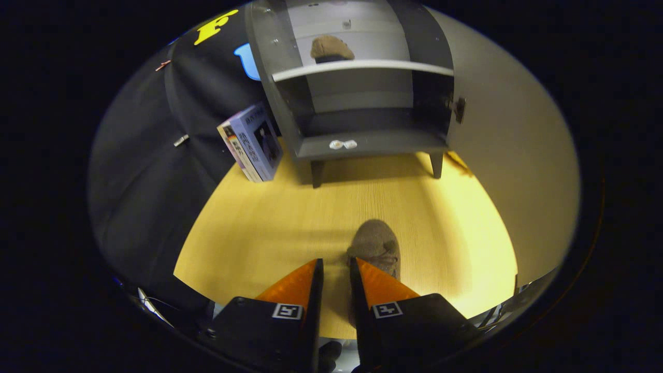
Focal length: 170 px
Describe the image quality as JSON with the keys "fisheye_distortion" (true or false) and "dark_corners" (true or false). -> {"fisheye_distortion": true, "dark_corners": true}
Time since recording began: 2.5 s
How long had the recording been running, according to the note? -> The recording had been running for 2.5 seconds.
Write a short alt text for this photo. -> A fisheye view past a gripper's orange and black jaws shows a brown shoe in front of a small dark cabinet.
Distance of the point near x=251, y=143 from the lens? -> About 37.2 centimetres.
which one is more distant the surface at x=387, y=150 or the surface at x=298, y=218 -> The surface at x=298, y=218.
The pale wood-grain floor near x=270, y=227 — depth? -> About 34.4 centimetres.
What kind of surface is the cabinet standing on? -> It stands on a pale yellowish surface that looks like wood.
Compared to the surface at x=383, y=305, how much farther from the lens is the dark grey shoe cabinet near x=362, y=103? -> About 41.1 centimetres.
